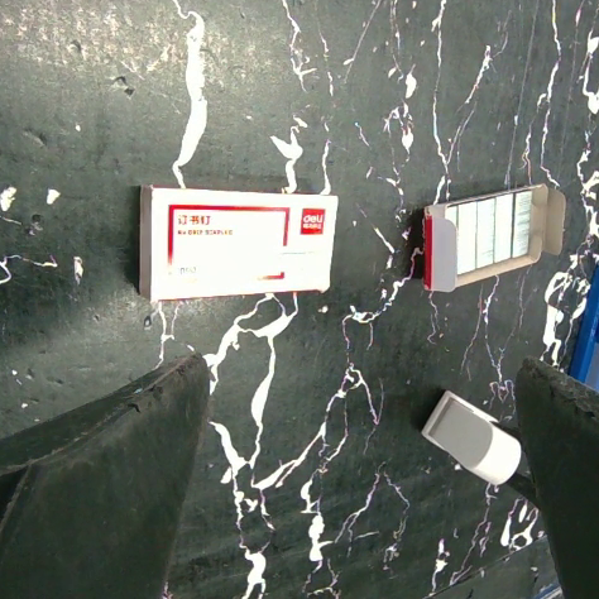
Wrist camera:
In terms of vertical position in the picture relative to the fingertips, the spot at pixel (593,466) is further down.
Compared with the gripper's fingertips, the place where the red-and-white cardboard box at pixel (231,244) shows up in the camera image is higher.
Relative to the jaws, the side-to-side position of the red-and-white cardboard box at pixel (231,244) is 0.045 m left.
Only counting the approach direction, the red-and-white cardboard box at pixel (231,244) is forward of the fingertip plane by 0.054 m.
